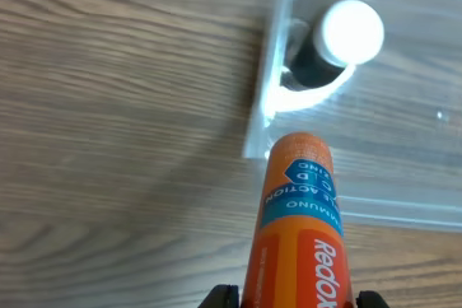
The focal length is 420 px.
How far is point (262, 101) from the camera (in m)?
0.306
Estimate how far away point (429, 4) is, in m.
0.321
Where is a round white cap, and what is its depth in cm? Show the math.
Position in the image: (348, 36)
Opposite edges: (325, 59), (374, 10)
Size in pixels = √((374 − 325)² + (59 − 10)²) = 69 px
Real size ≈ 3.2 cm
Depth = focal length × real size / size in pixels = 420 × 3.2 / 69 = 19.5 cm
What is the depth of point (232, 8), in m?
0.293
